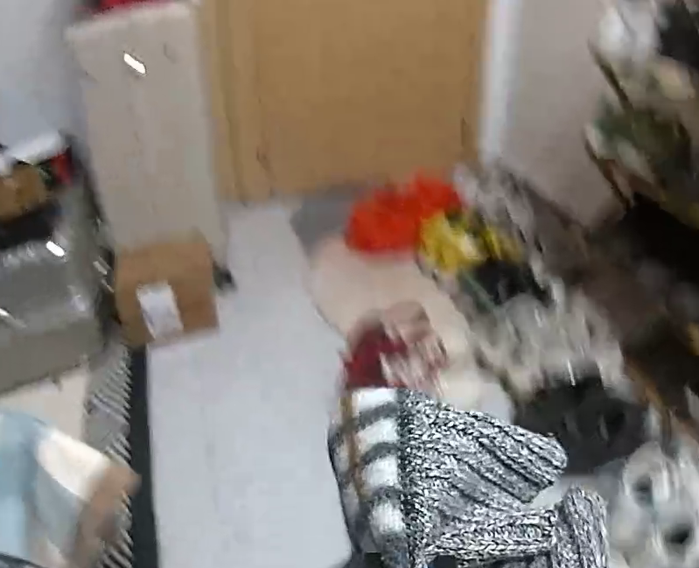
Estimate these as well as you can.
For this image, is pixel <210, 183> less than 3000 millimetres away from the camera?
yes

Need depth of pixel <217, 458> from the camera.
Somewhere near 904 millimetres.

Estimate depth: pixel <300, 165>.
The camera is 1822 millimetres from pixel <300, 165>.

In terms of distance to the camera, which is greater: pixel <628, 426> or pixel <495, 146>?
Farther: pixel <495, 146>

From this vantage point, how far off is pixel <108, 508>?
Roughly 457 millimetres from the viewpoint.

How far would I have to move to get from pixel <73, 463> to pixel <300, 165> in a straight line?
Straight line: 1495 millimetres.

